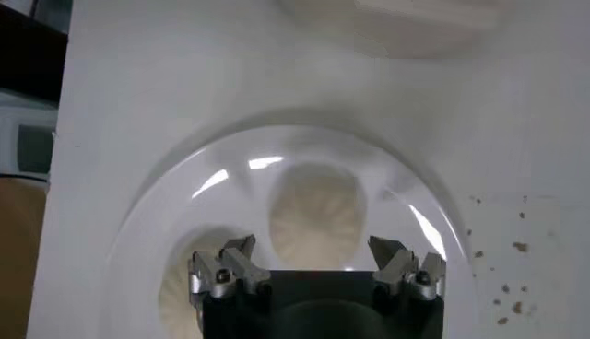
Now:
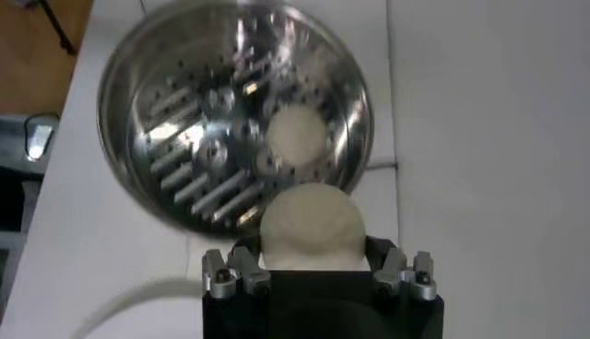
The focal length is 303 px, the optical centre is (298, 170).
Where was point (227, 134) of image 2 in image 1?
out of view
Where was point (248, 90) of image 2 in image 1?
out of view
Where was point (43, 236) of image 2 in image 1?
[90, 41]
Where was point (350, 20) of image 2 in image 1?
out of view
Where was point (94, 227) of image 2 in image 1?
[159, 30]
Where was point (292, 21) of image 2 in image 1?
out of view
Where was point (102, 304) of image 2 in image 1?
[182, 145]
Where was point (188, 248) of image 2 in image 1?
[305, 66]
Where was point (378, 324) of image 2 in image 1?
on the gripper
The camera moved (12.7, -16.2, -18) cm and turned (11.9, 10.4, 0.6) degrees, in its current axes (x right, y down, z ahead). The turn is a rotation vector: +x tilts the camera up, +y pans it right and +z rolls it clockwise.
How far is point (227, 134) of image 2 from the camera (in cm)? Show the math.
Same point in image 1: out of view, so can't triangulate
Estimated depth ≈ 39.2 cm
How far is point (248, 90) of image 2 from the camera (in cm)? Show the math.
Same point in image 1: out of view, so can't triangulate
Estimated depth ≈ 41.3 cm
